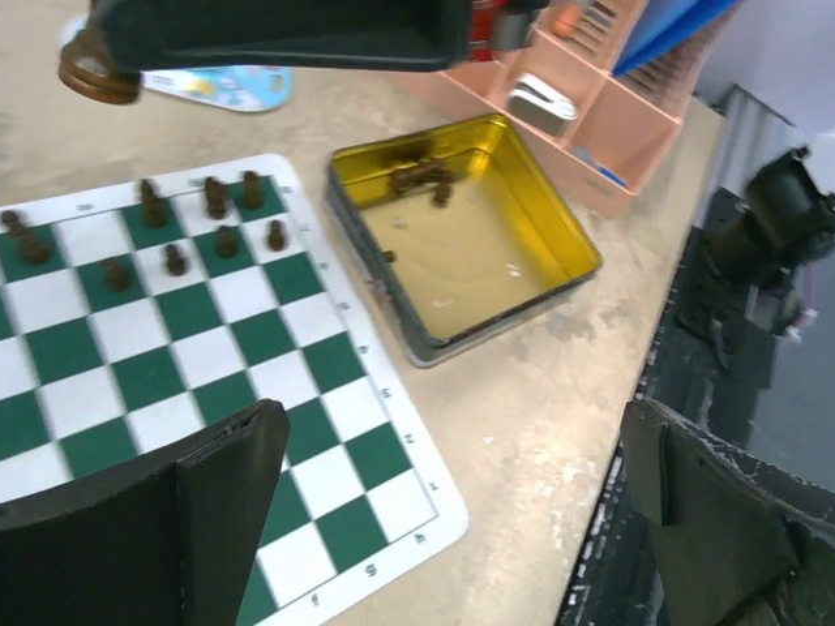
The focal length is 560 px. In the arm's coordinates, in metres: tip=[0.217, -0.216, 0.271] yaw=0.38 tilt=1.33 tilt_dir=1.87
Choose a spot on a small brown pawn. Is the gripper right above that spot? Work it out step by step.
Small brown pawn: at (223, 240)
Going straight down, the gripper lands at: (359, 532)
Gap right in the image ≈ -0.119 m
Gap up in the image ≈ 0.187 m
Image right, in the arm's axes = (cos(yaw), sin(yaw)) = (cos(0.38), sin(0.38)) = (0.929, 0.371)
Image up, in the arm's axes = (-sin(yaw), cos(yaw)) = (-0.371, 0.929)
Move = gap right × image right + gap up × image up = -0.119 × (0.929, 0.371) + 0.187 × (-0.371, 0.929) = (-0.180, 0.130) m
Target = tip + move = (0.217, -0.216) + (-0.180, 0.130) = (0.037, -0.086) m
Distance to move = √((-0.180)² + 0.130²) = 0.222 m
Lined up (within 0.02 m)? 0.222 ≥ 0.02, so no
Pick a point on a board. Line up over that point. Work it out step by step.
Board: at (85, 372)
Going straight down, the gripper lands at: (359, 532)
Gap right in the image ≈ -0.180 m
Gap up in the image ≈ 0.085 m
Image right, in the arm's axes = (cos(yaw), sin(yaw)) = (cos(0.38), sin(0.38)) = (0.929, 0.371)
Image up, in the arm's axes = (-sin(yaw), cos(yaw)) = (-0.371, 0.929)
Move = gap right × image right + gap up × image up = -0.180 × (0.929, 0.371) + 0.085 × (-0.371, 0.929) = (-0.199, 0.012) m
Target = tip + move = (0.217, -0.216) + (-0.199, 0.012) = (0.018, -0.204) m
Distance to move = √((-0.199)² + 0.012²) = 0.199 m
Lined up to begin with (within 0.02 m)? 0.199 ≥ 0.02, so no
